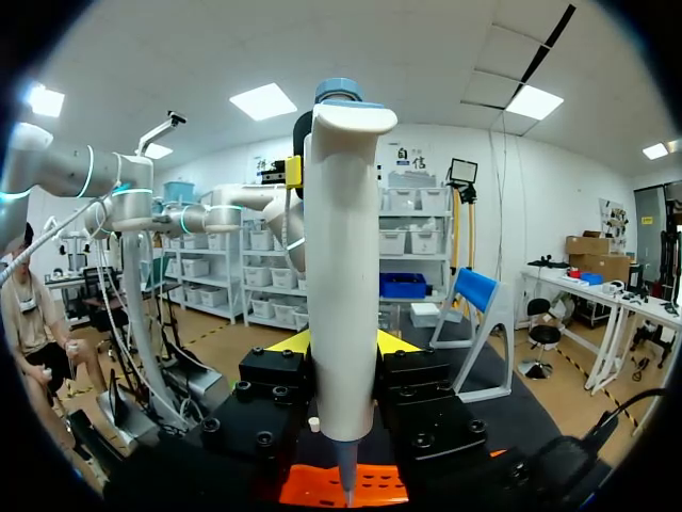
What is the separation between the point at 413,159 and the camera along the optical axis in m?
2.57

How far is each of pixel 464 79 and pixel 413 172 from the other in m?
1.33

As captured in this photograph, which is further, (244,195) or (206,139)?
(206,139)

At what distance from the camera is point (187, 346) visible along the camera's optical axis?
1801 millimetres

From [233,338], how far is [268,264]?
1146mm

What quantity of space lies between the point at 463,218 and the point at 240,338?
2.95m

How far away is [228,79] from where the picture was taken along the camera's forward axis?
59.07 inches

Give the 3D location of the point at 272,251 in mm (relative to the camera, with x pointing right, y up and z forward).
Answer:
(-825, -23, 2445)

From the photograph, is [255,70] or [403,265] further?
[403,265]

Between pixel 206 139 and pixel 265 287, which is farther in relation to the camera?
pixel 206 139

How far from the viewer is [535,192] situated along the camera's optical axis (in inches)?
87.44

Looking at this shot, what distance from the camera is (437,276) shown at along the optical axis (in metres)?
2.56

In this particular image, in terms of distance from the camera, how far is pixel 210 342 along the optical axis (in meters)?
1.99

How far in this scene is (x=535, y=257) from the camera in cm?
225.7

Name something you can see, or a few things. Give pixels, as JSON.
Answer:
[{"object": "pipette", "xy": [343, 245]}]

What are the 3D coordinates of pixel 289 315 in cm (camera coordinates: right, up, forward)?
(-62.8, -73.7, 238.7)

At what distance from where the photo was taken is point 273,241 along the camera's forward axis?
254.3cm

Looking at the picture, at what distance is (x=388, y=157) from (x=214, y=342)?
299.9 centimetres
